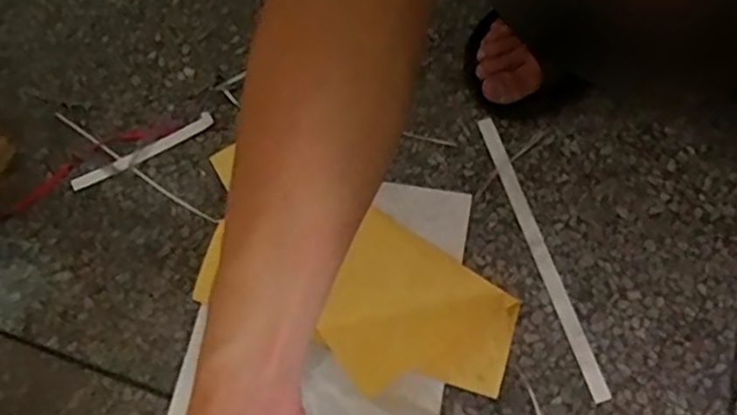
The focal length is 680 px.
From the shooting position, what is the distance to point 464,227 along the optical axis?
1.885ft

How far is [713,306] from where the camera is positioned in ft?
1.73

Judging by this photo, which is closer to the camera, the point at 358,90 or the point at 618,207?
the point at 358,90

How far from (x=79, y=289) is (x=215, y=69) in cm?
24.0

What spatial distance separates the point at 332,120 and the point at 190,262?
302 millimetres

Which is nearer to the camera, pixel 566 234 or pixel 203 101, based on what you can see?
pixel 566 234

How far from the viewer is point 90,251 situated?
0.60 metres

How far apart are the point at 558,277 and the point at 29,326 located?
440 mm

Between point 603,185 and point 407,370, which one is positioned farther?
point 603,185

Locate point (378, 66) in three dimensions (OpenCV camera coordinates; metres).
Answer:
(0.005, -0.071, 0.339)

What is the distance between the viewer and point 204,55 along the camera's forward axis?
0.67m

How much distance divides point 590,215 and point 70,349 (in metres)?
0.45

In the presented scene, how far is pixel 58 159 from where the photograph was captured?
640mm

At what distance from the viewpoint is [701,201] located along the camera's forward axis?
1.859 ft

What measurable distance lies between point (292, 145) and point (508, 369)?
0.943 ft

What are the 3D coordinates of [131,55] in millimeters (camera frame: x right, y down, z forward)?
(-237, -152, 682)

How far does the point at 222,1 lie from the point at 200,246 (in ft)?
0.88

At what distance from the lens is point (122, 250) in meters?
0.60

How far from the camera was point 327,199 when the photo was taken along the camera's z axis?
0.34m

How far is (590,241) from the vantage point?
0.56 meters

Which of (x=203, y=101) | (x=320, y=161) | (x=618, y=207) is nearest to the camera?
(x=320, y=161)

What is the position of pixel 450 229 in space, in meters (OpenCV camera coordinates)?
(0.070, 0.019, 0.574)

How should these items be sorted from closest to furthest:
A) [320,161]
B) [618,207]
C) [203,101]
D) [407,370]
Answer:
1. [320,161]
2. [407,370]
3. [618,207]
4. [203,101]
